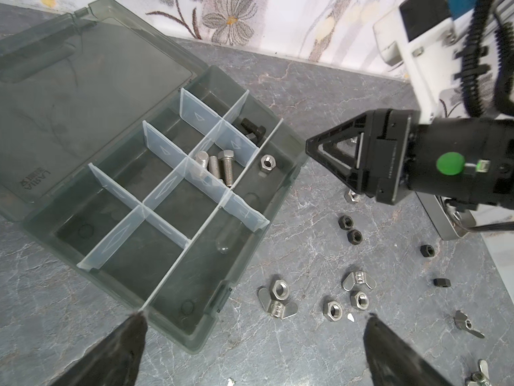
Prompt: To keep a napkin apart from the smoky-grey plastic organizer box @ 72,117, which side of the photo, left or right, should it be placed on?
Response: right

Prompt: Starting at the box lid @ 37,101 in the picture, which direction, left or right, leads horizontally to the steel nut @ 279,289?
Response: right

Prompt: If a horizontal line sweeps down the photo from its top edge, which would it touch first, the box lid @ 37,101 or the steel nut @ 279,289?
Response: the box lid

Prompt: Would at least one of these be false in the camera view: 'the box lid @ 37,101 is left of the gripper', 'the gripper is right of the box lid @ 37,101'?
Response: no

Prompt: In pixel coordinates with the origin at the top-left and y increasing downward, which has the smaller y value: the box lid @ 37,101 or the steel nut @ 279,289?
Response: the box lid

Prompt: Which side of the photo is the smoky-grey plastic organizer box @ 72,117 not on, left or right?
Response: right

